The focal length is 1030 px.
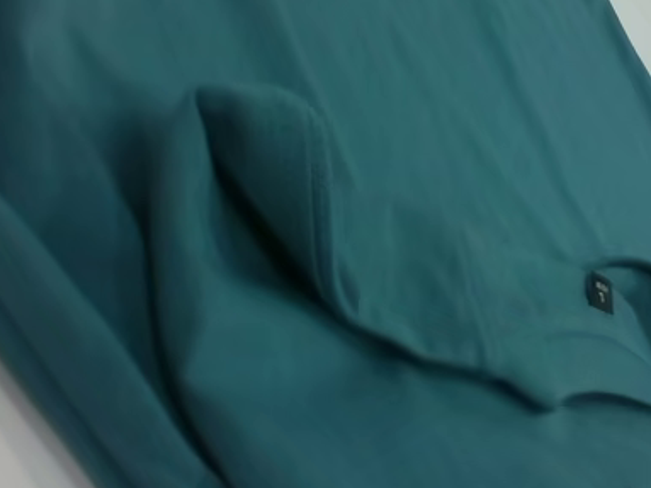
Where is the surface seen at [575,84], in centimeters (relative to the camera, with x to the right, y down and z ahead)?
(12.2, -7.8, 50.9)

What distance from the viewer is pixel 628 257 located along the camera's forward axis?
43.1 centimetres

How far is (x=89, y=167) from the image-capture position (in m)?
0.239

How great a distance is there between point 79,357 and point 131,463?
0.024 m

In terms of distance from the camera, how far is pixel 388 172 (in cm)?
34.1

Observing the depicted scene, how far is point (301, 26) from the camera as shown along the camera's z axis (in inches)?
13.56

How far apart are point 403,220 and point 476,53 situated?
5.80 inches

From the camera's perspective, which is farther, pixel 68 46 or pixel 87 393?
pixel 68 46

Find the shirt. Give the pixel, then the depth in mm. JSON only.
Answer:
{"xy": [410, 119], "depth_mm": 370}

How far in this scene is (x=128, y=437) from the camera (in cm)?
21.0

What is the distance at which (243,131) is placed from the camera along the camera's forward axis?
0.872ft

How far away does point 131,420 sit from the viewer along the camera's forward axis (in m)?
0.211

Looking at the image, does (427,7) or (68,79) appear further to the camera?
(427,7)

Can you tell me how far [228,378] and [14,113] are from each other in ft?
0.248

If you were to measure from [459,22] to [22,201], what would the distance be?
26.5cm

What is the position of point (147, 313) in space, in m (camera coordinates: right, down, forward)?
(-0.040, 0.016, 0.235)

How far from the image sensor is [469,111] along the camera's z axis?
40.9 centimetres
